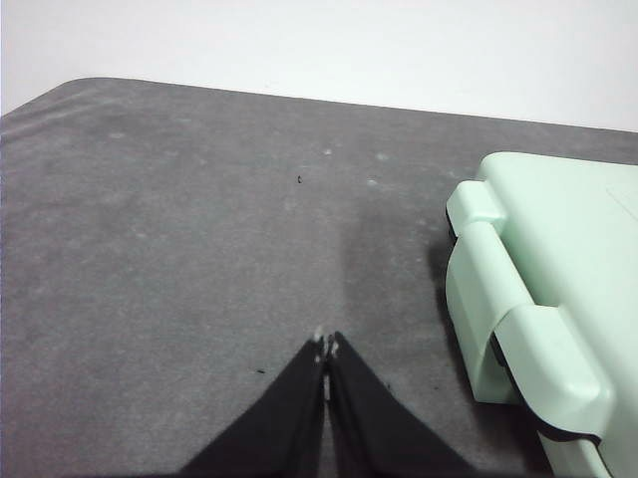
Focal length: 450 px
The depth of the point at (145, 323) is 0.277 meters.
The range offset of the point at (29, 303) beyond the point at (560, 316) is 0.084 meters.
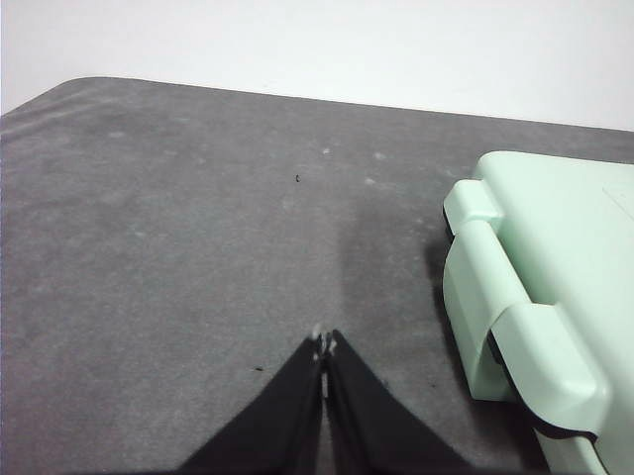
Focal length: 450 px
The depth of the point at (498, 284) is 0.224 meters.
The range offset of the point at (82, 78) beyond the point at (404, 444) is 0.598 meters.
